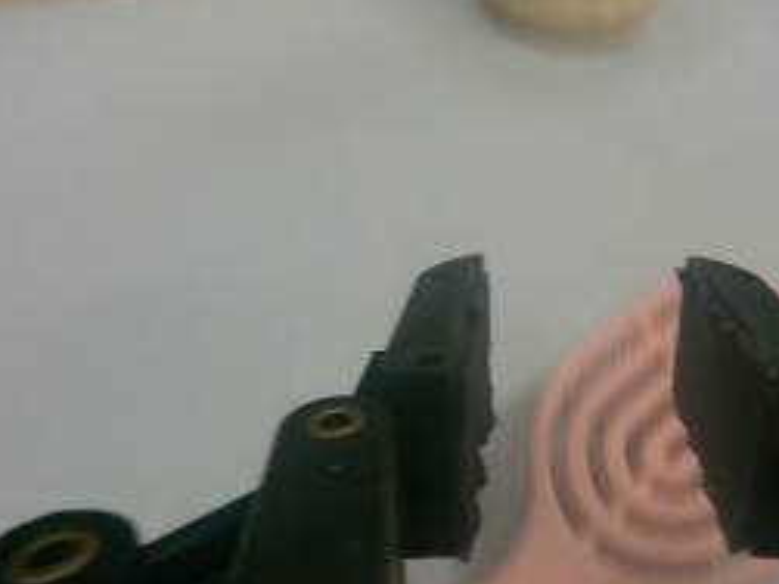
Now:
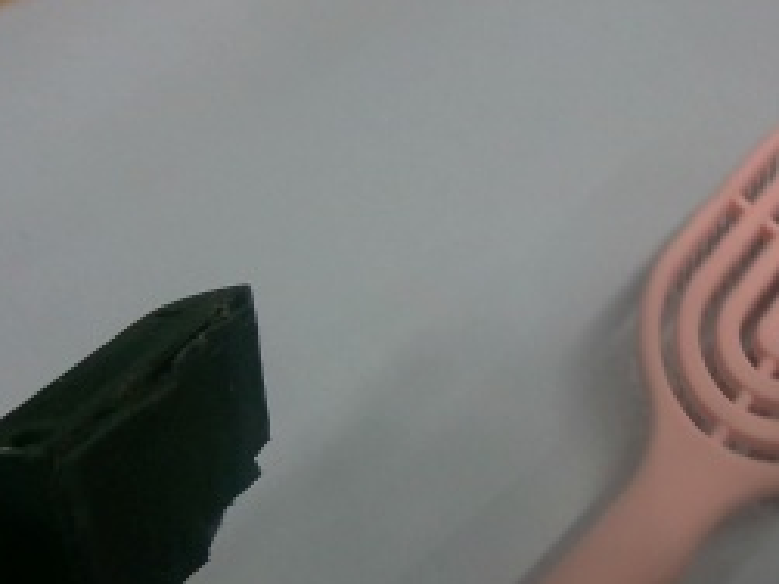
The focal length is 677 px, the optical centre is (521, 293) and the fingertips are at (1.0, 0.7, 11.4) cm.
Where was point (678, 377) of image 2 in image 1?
[561, 479]
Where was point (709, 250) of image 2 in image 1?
[604, 368]
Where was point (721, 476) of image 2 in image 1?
[585, 577]
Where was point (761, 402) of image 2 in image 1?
[635, 514]
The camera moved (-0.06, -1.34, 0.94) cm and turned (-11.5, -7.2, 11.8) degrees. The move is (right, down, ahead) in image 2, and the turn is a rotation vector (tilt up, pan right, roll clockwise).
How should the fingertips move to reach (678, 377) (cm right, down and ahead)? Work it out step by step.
Same point in image 1: (561, 479)
Lens distortion: small
With the camera's turn undone = (561, 479) rotated by (11.5, 7.2, -11.8) degrees = (668, 321)
Parallax in y = 321 - 377 = -56 px
Pixels from centre = 321 - 293 = 28 px
Depth = (focal length * move down - pixels from centre * move ahead) / parallax = (677 * (-1.34) - 28 * 0.94) / (-56) = (-907.18 - 26.32) / (-56) = -933.5 / (-56) = 16.7 cm
Right of the camera = (x - centre x) * depth / focal length = (678 - 521) * 16.7 / 677 = 3.9 cm
Down from the camera = (y - centre y) * depth / focal length = (377 - 293) * 16.7 / 677 = 2.1 cm
From the fingertips = (right, down, depth) - fingertips = (3.9, 2.1, 16.7) - (1.0, 0.7, 11.4) = (2.9, 1.4, 5.3) cm
Would closing now pinch that exact spot? no
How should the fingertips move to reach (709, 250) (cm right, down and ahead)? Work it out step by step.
Same point in image 1: (604, 368)
Lens distortion: small
With the camera's turn undone = (604, 368) rotated by (11.5, 7.2, -11.8) degrees = (692, 205)
Parallax in y = 205 - 250 = -45 px
Pixels from centre = 205 - 293 = -88 px
Depth = (focal length * move down - pixels from centre * move ahead) / parallax = (677 * (-1.34) - (-88) * 0.94) / (-45) = (-907.18 - (-82.72)) / (-45) = -824.46 / (-45) = 18.3 cm
Right of the camera = (x - centre x) * depth / focal length = (709 - 521) * 18.3 / 677 = 5.1 cm
Down from the camera = (y - centre y) * depth / focal length = (250 - 293) * 18.3 / 677 = -1.2 cm
From the fingertips = (right, down, depth) - fingertips = (5.1, -1.2, 18.3) - (1.0, 0.7, 11.4) = (4.1, -1.9, 6.9) cm
Would closing now pinch that exact spot? no
